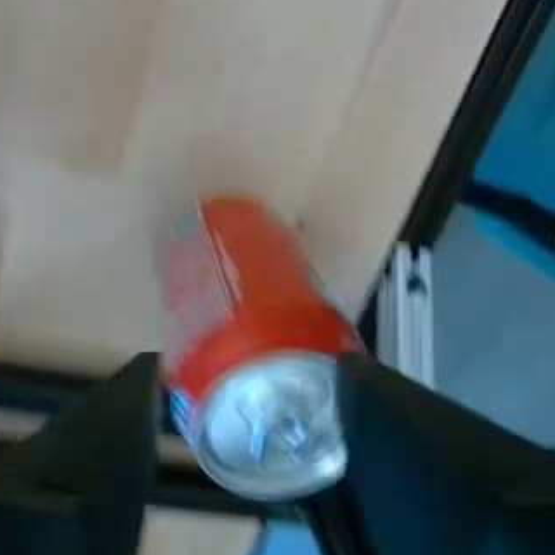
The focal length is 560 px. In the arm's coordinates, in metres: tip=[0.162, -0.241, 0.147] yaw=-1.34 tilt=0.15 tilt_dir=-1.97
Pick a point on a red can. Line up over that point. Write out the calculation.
Red can: at (254, 366)
Going straight down, the gripper lands at: (180, 174)
Gap right in the picture: about 0.009 m
Gap up in the picture: about -0.024 m
Picture right, in the arm's axes = (cos(yaw), sin(yaw)) = (cos(-1.34), sin(-1.34)) = (0.229, -0.973)
Picture up, in the arm's axes = (-sin(yaw), cos(yaw)) = (0.973, 0.229)
Move = gap right * picture right + gap up * picture up = 0.009 * (0.229, -0.973) + (-0.024) * (0.973, 0.229) = (-0.021, -0.014) m
Target = tip + move = (0.162, -0.241) + (-0.021, -0.014) = (0.141, -0.255) m
Length of the move = sqrt((-0.021)^2 + (-0.014)^2) = 0.025 m
Lined up before the move (within 0.02 m)? 0.025 >= 0.02, so no
